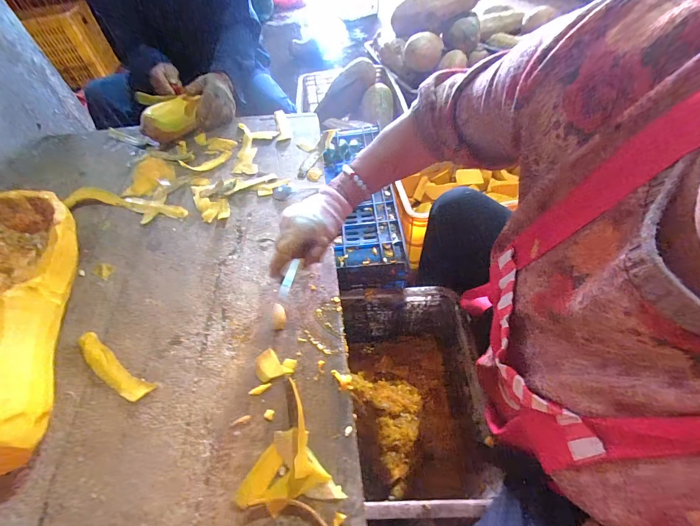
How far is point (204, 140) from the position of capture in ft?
2.529

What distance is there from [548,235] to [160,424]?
0.479 meters

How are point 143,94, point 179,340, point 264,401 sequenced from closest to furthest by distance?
point 264,401 < point 179,340 < point 143,94

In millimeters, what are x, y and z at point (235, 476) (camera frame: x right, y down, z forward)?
(-132, 246, 366)

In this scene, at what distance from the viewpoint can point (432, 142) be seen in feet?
1.350

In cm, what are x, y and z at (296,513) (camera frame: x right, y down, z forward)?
(-5.8, 27.1, 34.3)

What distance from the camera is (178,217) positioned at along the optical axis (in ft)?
2.033

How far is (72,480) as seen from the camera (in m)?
0.370

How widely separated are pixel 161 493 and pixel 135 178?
0.600 metres

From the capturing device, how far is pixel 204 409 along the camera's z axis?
41.1 centimetres

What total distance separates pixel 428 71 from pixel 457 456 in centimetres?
134.8

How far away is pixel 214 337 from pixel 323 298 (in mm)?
172

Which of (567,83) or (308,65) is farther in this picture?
(308,65)

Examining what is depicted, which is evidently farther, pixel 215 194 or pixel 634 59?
pixel 215 194

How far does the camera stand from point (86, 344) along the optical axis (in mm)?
463

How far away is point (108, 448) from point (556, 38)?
606 mm

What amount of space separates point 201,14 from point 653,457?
47.78 inches

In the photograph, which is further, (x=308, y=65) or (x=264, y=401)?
(x=308, y=65)

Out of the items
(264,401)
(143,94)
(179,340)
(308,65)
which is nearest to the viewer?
(264,401)

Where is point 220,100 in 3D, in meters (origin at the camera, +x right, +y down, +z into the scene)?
(-0.322, -0.403, 0.787)

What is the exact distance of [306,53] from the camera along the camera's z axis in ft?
6.664

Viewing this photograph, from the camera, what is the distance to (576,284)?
21.1cm

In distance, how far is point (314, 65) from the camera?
211.6 centimetres
